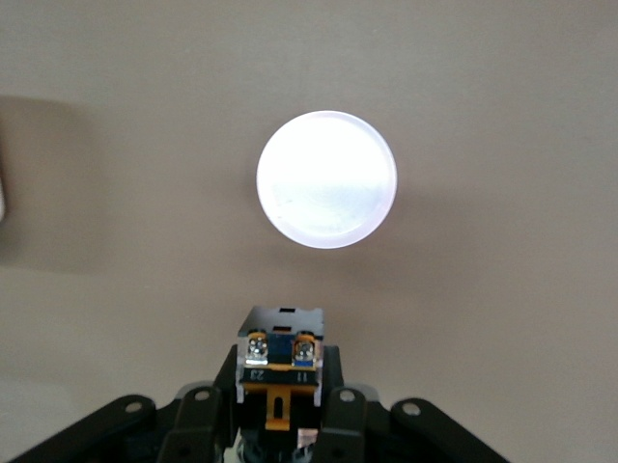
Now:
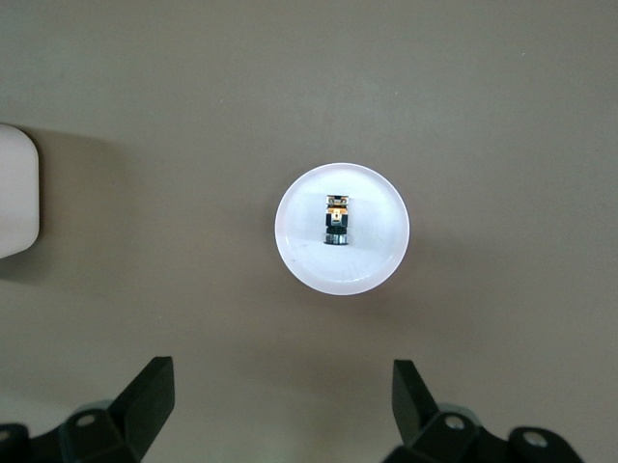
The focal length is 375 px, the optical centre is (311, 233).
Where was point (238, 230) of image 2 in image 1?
[220, 189]
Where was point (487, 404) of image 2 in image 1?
[478, 342]
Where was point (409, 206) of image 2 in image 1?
[395, 153]
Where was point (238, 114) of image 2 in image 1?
[208, 64]
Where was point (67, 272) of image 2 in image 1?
[42, 248]
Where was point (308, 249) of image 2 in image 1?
[294, 204]
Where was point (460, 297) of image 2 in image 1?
[449, 241]
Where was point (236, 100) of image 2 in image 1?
[203, 49]
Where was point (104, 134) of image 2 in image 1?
[63, 96]
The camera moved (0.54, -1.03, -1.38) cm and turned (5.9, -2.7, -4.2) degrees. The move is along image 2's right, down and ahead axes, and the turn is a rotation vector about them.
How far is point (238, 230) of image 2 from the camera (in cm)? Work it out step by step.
Same point in image 1: (220, 189)
Lens distortion: small
With the camera's turn undone = (220, 189) rotated by (-5.9, 2.7, 4.2) degrees = (241, 222)
Shift in y = 222 - 230 = -8 px, too small to triangulate
Depth: about 55.5 cm
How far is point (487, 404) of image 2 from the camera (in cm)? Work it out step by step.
Same point in image 1: (478, 342)
Lens distortion: small
With the camera's turn undone = (478, 342) rotated by (-5.9, 2.7, 4.2) degrees = (496, 402)
Shift in x = 496 - 487 = 9 px, too small to triangulate
Depth: about 54.9 cm
